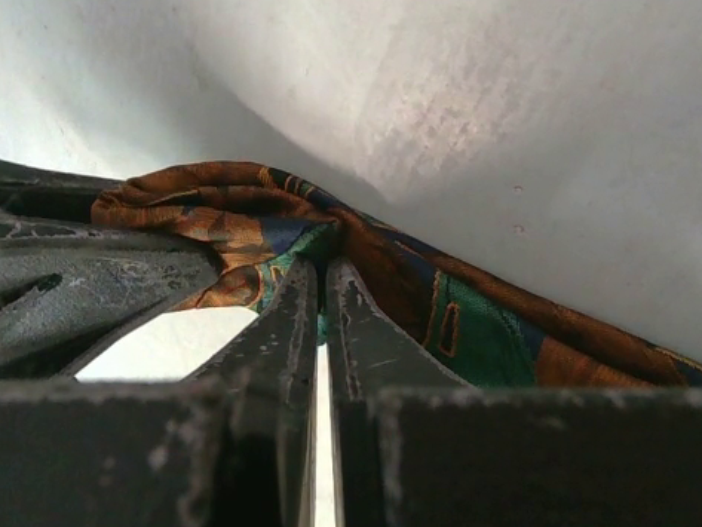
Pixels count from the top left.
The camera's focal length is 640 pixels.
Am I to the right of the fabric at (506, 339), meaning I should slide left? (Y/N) N.
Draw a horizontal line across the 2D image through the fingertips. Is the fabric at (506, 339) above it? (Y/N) N.
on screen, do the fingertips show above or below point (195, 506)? Above.
